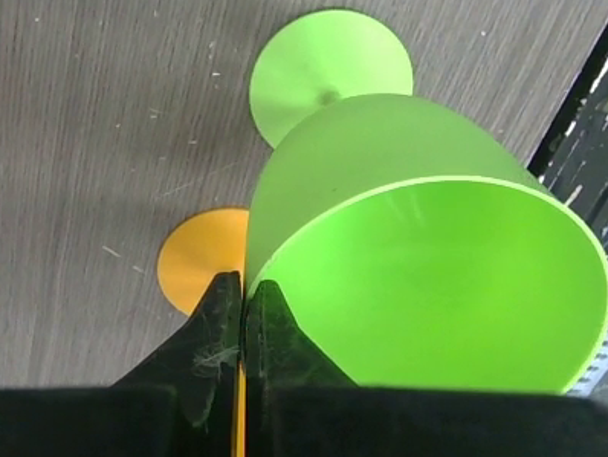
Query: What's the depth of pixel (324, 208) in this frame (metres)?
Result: 0.118 metres
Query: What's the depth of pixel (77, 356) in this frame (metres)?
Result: 0.333 metres
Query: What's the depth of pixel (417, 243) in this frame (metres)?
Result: 0.188 metres
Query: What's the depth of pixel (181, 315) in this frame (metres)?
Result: 0.332 metres
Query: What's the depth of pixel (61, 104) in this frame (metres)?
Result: 0.256 metres
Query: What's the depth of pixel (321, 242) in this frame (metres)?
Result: 0.186 metres
